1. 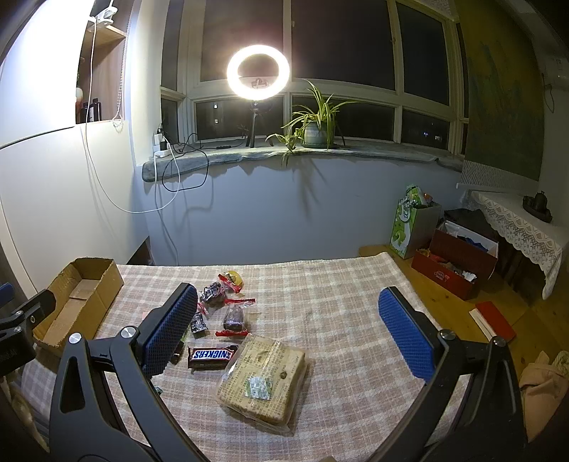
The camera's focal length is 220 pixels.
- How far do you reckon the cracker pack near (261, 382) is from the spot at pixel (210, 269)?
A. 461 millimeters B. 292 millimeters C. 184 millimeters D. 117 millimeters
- B. 292 millimeters
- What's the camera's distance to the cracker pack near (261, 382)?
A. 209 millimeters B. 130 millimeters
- A. 209 millimeters
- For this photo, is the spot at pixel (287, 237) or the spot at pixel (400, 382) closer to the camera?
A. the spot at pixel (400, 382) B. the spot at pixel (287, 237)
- A. the spot at pixel (400, 382)
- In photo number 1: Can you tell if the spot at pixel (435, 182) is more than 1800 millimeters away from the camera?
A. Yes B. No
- B. No
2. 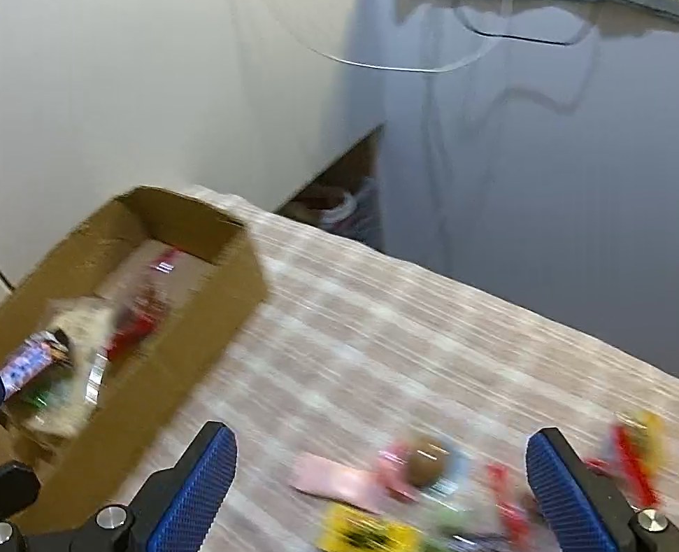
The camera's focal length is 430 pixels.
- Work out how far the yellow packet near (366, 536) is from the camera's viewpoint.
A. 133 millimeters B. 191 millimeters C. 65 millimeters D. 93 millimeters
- B. 191 millimeters
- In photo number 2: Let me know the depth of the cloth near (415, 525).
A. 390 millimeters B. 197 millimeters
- B. 197 millimeters
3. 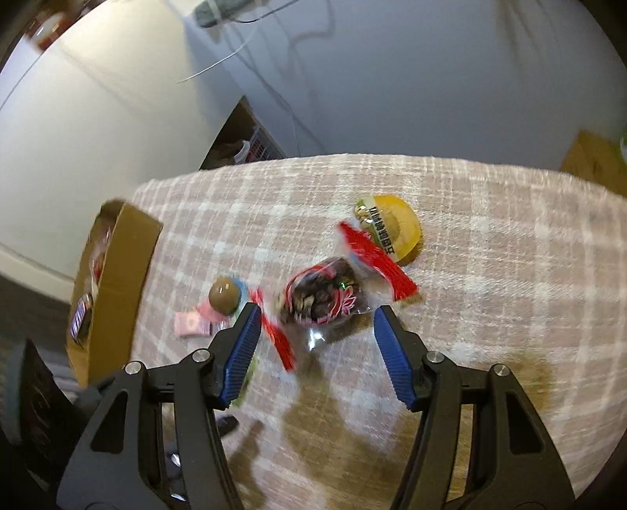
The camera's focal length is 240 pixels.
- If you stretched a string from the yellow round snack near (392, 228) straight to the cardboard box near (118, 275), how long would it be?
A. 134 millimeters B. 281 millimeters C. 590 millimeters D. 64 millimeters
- B. 281 millimeters
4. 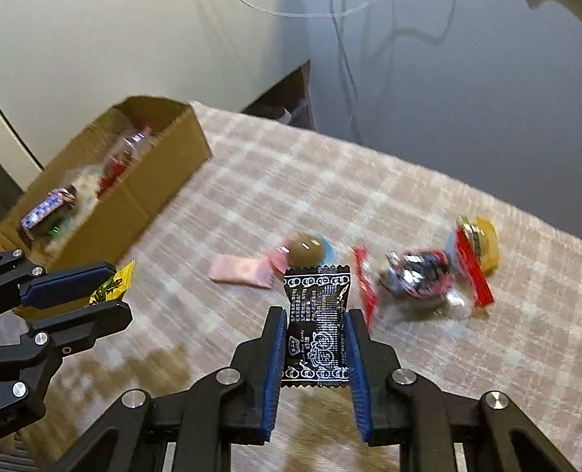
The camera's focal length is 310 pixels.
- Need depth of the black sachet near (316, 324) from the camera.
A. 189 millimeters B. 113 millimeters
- B. 113 millimeters
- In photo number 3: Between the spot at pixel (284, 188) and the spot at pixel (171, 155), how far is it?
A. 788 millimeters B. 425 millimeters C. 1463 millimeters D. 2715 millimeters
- B. 425 millimeters
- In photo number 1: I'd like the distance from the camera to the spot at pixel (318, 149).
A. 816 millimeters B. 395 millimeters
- A. 816 millimeters
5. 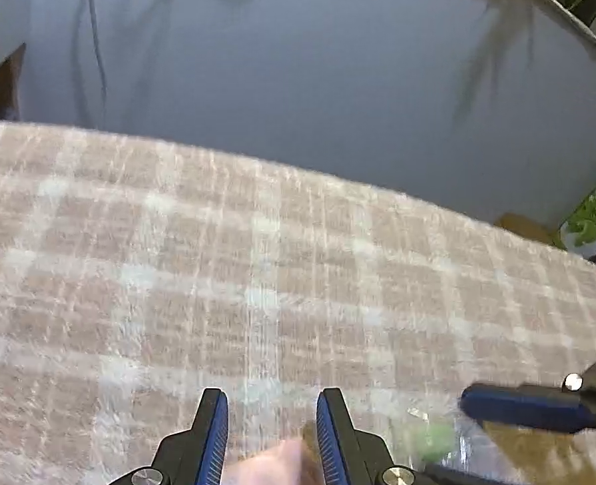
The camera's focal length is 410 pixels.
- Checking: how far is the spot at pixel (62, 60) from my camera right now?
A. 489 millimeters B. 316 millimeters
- A. 489 millimeters
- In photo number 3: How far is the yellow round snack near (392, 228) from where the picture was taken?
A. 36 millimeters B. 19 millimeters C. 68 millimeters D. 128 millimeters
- D. 128 millimeters
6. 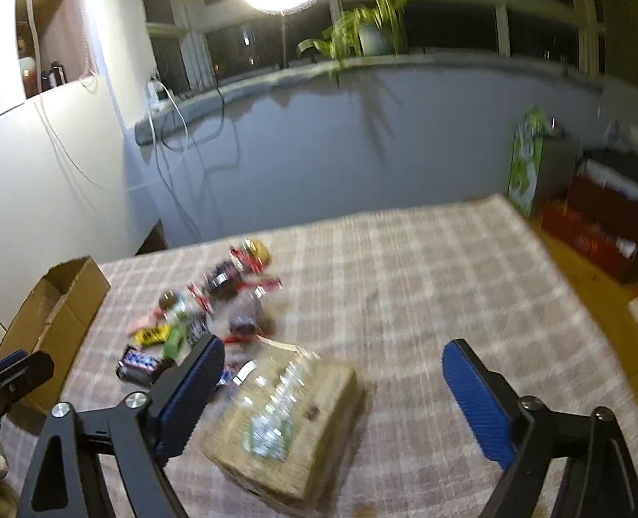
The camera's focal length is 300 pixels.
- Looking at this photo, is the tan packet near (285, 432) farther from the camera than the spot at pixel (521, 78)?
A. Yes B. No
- B. No
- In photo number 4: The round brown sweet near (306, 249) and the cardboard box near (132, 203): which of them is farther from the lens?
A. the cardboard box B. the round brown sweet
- A. the cardboard box
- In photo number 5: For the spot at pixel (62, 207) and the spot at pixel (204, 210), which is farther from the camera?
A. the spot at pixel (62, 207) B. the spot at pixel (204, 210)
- B. the spot at pixel (204, 210)
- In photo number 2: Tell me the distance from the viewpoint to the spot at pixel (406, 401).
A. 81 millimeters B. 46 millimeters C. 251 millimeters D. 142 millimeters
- C. 251 millimeters
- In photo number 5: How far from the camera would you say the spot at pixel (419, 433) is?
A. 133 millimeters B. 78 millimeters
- A. 133 millimeters
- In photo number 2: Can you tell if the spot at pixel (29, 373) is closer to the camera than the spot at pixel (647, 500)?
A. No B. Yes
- A. No
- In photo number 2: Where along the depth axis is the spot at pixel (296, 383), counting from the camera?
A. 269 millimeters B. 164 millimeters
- A. 269 millimeters
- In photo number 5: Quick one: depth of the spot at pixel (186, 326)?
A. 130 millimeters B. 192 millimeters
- A. 130 millimeters
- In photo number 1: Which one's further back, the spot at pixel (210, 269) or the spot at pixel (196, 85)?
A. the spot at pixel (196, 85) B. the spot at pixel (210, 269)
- A. the spot at pixel (196, 85)
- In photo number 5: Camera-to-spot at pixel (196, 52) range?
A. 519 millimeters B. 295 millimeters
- A. 519 millimeters
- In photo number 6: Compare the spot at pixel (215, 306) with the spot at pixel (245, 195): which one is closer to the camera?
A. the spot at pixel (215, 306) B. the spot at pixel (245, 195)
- A. the spot at pixel (215, 306)
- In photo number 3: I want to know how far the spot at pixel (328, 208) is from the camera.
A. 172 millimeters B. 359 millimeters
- A. 172 millimeters
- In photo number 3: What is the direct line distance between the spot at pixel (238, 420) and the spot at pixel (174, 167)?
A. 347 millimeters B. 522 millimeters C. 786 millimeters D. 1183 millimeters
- B. 522 millimeters
